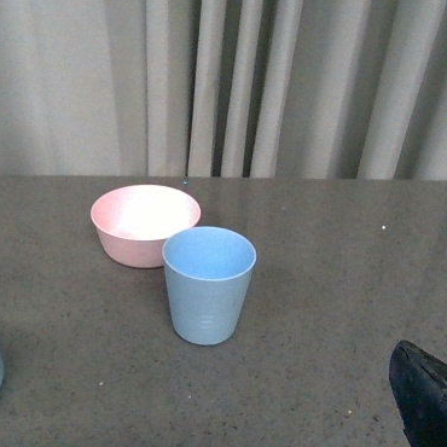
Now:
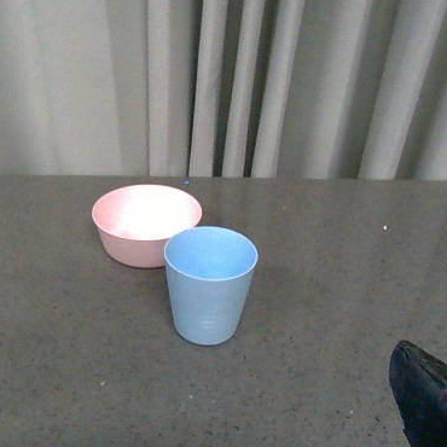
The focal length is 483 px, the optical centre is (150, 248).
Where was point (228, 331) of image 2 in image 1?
[227, 331]
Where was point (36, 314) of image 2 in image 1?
[35, 315]
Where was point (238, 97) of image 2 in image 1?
[237, 97]
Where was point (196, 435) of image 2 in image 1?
[194, 435]
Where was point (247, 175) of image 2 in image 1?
[245, 175]
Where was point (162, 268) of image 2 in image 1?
[161, 268]
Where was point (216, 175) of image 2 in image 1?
[215, 175]
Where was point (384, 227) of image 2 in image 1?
[383, 227]
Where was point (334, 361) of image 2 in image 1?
[332, 361]
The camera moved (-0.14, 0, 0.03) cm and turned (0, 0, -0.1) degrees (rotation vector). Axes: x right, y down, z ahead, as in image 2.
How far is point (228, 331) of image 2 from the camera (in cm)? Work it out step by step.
In image 1: (227, 331)
Lens distortion: small
Corrected for the turn = (227, 331) rotated by (0, 0, 0.1) degrees = (227, 331)
Shift in x = 227 - 228 = -1 px, too small to triangulate
Estimated depth: about 41.1 cm
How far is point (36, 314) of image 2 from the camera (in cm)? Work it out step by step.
In image 1: (35, 315)
Lens distortion: small
Corrected for the turn = (35, 315) rotated by (0, 0, 0.1) degrees = (35, 315)
Shift in x = 35 - 36 = -1 px, too small to triangulate
Estimated depth: about 45.3 cm
